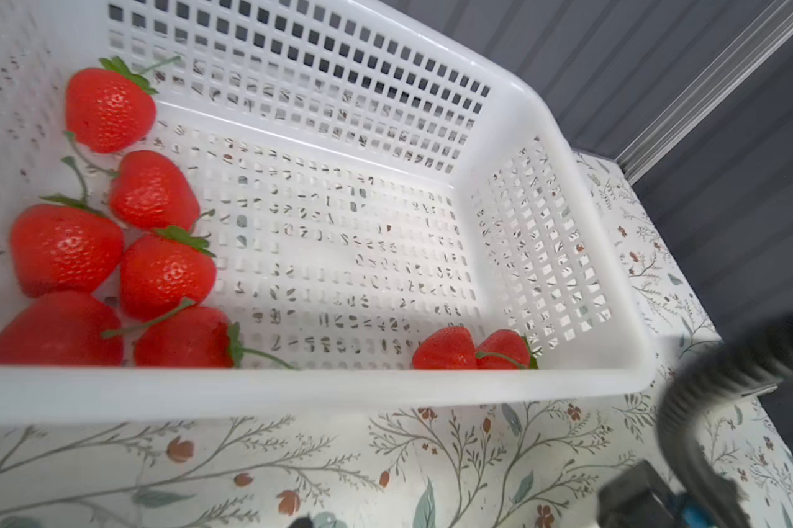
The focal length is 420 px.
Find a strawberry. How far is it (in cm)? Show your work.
Pixel: (169, 271)
Edges: (150, 233), (176, 305)
Apparent size = sqrt((176 - 150)^2 + (305 - 233)^2) = 77 px
True size ≈ 3.6 cm
Depth = focal length * true size / apparent size = 420 * 3.6 / 77 = 19.6 cm
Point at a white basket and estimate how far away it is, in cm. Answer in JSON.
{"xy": [377, 159], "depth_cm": 34.9}
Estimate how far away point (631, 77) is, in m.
0.58
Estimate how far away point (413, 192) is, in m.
0.36
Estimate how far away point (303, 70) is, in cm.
28.5
